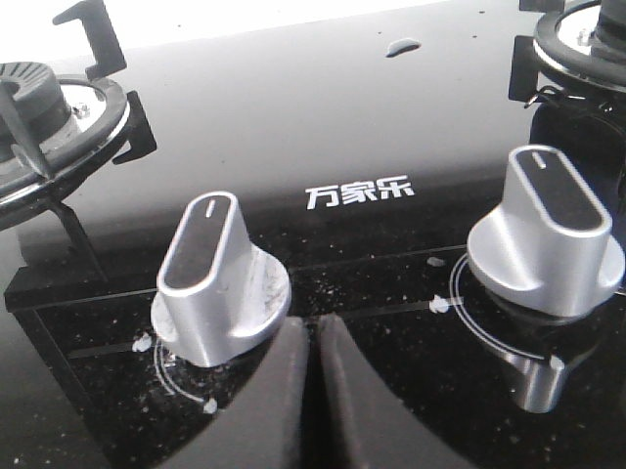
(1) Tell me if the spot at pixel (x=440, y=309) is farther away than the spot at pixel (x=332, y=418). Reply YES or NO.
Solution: YES
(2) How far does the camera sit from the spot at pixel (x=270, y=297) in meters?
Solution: 0.148
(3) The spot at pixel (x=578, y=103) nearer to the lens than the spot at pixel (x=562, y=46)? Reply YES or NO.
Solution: YES
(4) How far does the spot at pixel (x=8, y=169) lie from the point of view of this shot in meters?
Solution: 0.255
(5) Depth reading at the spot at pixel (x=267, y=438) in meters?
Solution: 0.067
